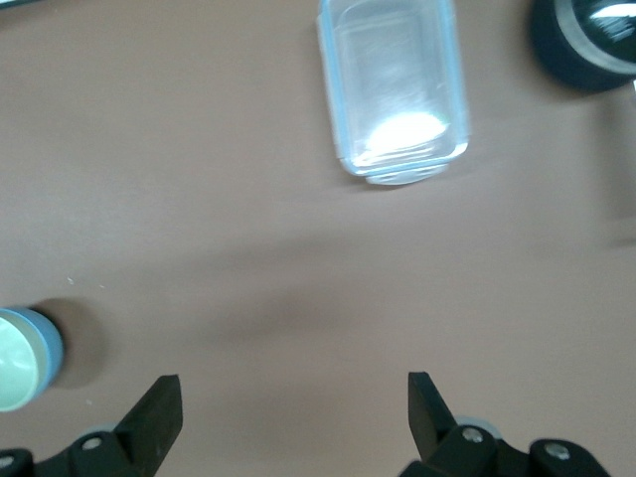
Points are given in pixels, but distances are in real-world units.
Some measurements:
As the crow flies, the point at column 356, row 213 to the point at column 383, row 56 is 0.186 m.
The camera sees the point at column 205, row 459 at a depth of 0.559 m.
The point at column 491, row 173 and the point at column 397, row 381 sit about 0.297 m from each other.
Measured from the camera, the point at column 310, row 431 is 0.538 m away.
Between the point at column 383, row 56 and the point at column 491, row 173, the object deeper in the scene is the point at column 491, row 173.
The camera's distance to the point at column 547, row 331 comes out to 0.491 m.
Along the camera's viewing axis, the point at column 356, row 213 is 0.497 m out.
